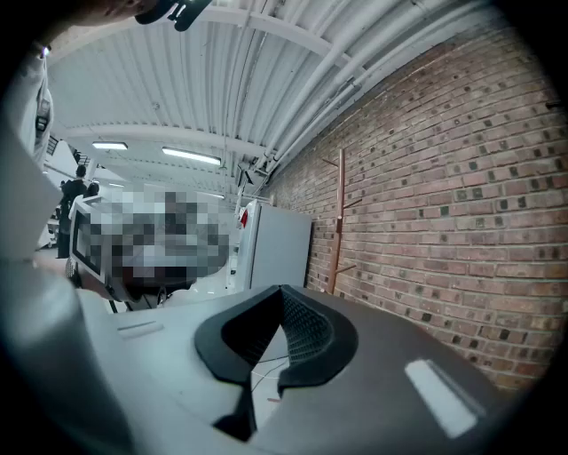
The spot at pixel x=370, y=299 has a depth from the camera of 62.8 cm.
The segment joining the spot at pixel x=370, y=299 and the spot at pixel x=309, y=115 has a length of 161.8 cm.
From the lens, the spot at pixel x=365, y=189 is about 78.6 cm away.
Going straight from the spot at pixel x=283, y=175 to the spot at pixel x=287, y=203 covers 67.9 cm.
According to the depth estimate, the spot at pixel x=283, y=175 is 232.3 cm from the camera.
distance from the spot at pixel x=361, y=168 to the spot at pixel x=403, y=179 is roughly 32.4 cm
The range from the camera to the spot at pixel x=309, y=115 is 112.9 cm.
